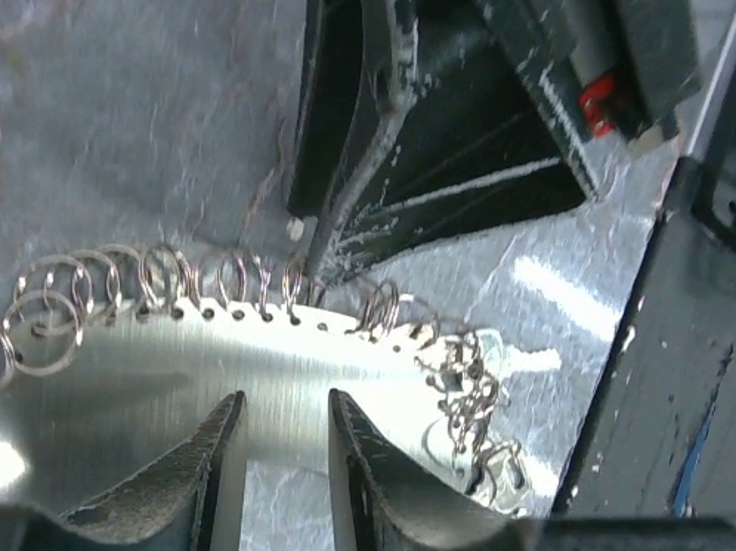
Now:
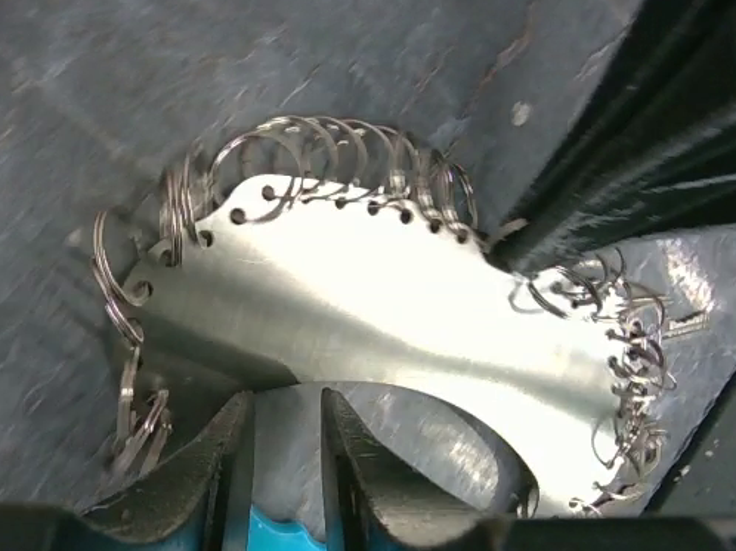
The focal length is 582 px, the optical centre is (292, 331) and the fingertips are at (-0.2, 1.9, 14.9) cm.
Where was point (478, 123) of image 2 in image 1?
[257, 244]
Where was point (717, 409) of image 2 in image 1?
[591, 425]
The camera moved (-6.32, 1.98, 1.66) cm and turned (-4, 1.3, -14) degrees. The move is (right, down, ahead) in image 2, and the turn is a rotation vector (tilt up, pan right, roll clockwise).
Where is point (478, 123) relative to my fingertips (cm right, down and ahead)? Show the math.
In image 1: (257, 244)
Lens distortion: small
With the camera's turn undone = (257, 244) rotated by (4, -1.3, 14) degrees = (271, 195)
Parallax in x = 271 - 478 = -207 px
Pixels from centre = 271 - 292 = -21 px
Depth = (focal length * move right - pixels from centre * move ahead) / parallax = (582 * (-6.32) - (-21) * 1.66) / (-207) = (-3678.24 - (-34.86)) / (-207) = -3643.38 / (-207) = 17.6 cm
Right of the camera = (x - centre x) * depth / focal length = (478 - 292) * 17.6 / 582 = 5.6 cm
Down from the camera = (y - centre y) * depth / focal length = (123 - 331) * 17.6 / 582 = -6.3 cm
Offset = (right, down, depth) - fingertips = (5.6, -6.3, 17.6) - (-0.2, 1.9, 14.9) = (5.8, -8.2, 2.7) cm
Is that point where the fingertips would close? no
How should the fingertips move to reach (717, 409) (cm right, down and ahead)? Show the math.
In image 1: (591, 425)
Lens distortion: small
With the camera's turn undone = (591, 425) rotated by (4, -1.3, 14) degrees = (545, 449)
Parallax in x = 545 - 717 = -172 px
Pixels from centre = 545 - 292 = 253 px
Depth = (focal length * move right - pixels from centre * move ahead) / parallax = (582 * (-6.32) - 253 * 1.66) / (-172) = (-3678.24 - 419.98) / (-172) = -4098.22 / (-172) = 23.8 cm
Right of the camera ~ 17.7 cm
Down from the camera ~ 3.3 cm
Offset = (right, down, depth) - fingertips = (17.7, 3.3, 23.8) - (-0.2, 1.9, 14.9) = (17.9, 1.4, 8.9) cm
Is that point where the fingertips would close? no
